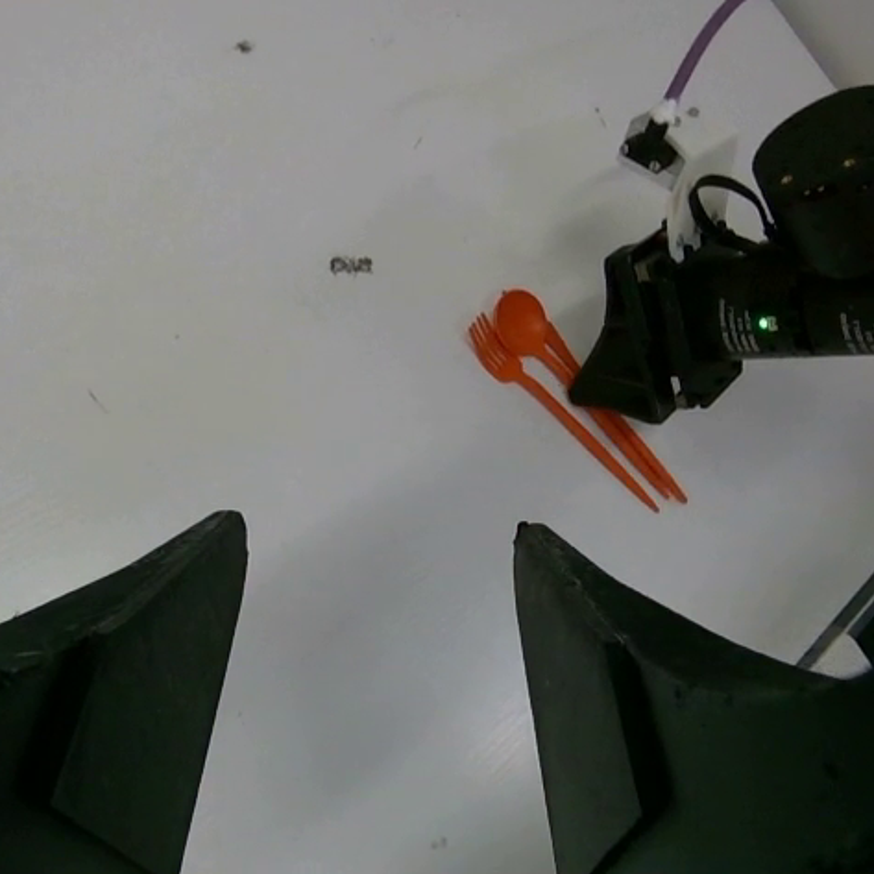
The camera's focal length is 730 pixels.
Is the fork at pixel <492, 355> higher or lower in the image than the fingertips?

higher

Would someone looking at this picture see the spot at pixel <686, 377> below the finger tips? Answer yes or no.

no

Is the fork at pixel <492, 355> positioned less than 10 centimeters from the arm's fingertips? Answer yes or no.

no

